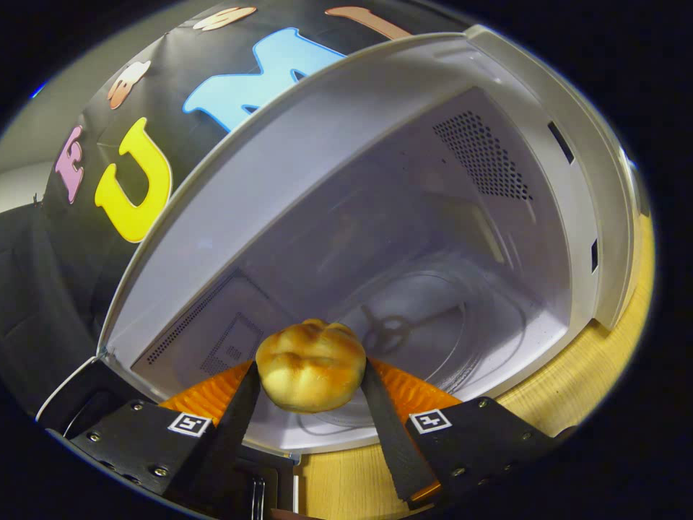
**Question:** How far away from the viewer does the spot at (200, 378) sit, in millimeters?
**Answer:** Approximately 143 mm

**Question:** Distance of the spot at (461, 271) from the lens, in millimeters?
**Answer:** Approximately 252 mm

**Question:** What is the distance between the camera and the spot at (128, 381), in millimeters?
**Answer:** Approximately 81 mm

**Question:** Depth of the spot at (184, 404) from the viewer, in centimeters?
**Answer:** Approximately 6.6 cm

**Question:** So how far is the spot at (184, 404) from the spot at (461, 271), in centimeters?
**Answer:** Approximately 28.2 cm

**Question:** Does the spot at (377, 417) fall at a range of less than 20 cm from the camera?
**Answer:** Yes

